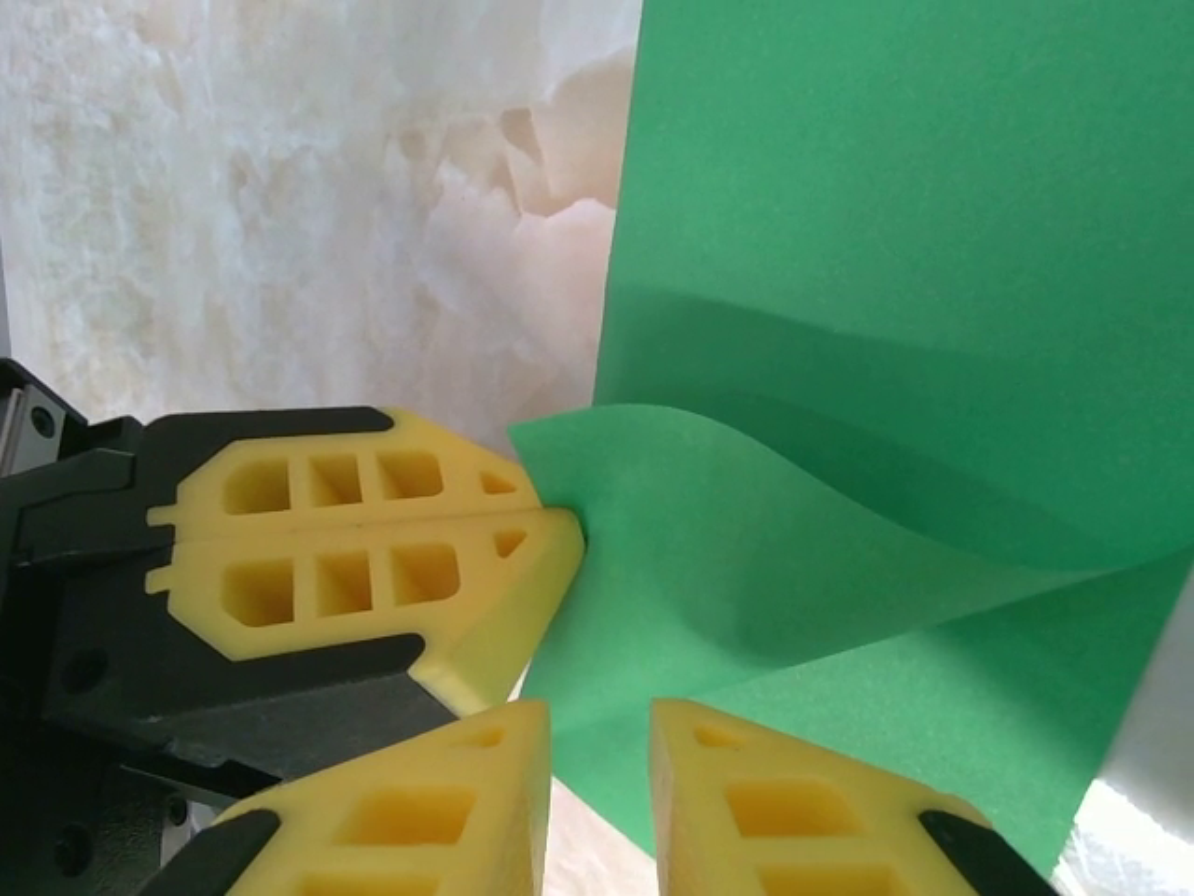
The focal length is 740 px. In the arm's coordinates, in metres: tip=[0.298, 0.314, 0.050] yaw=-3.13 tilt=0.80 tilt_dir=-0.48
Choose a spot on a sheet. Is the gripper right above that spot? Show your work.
Sheet: at (896, 224)
Going straight down, the gripper lands at: (723, 667)
Gap right in the image ≈ 0.022 m
Gap up in the image ≈ 0.066 m
Image right, in the arm's axes = (cos(yaw), sin(yaw)) = (cos(-3.13), sin(-3.13)) = (-1.000, -0.012)
Image up, in the arm's axes = (-sin(yaw), cos(yaw)) = (0.012, -1.000)
Move = gap right × image right + gap up × image up = 0.022 × (-1.000, -0.012) + 0.066 × (0.012, -1.000) = (-0.021, -0.066) m
Target = tip + move = (0.298, 0.314) + (-0.021, -0.066) = (0.277, 0.248) m
Distance to move = √((-0.021)² + (-0.066)²) = 0.069 m
Lined up (within 0.02 m)? 0.069 ≥ 0.02, so no
